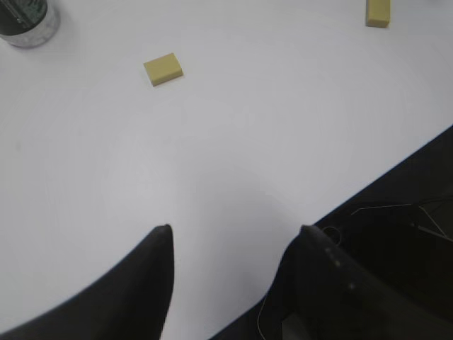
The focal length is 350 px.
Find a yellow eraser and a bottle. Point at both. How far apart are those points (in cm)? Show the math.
Yellow eraser: at (164, 69), depth ~ 33.6 cm
Bottle: at (29, 21), depth ~ 32.3 cm
Gap across the image ~ 12.8 cm
Depth gap = 33.6 - 32.3 = 1.3 cm
Distance = sqrt(gap across the image**2 + depth gap**2) = sqrt(12.8**2 + 1.3**2) = 12.9 cm
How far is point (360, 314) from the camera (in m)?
0.069
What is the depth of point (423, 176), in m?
1.015
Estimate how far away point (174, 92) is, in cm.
34.0
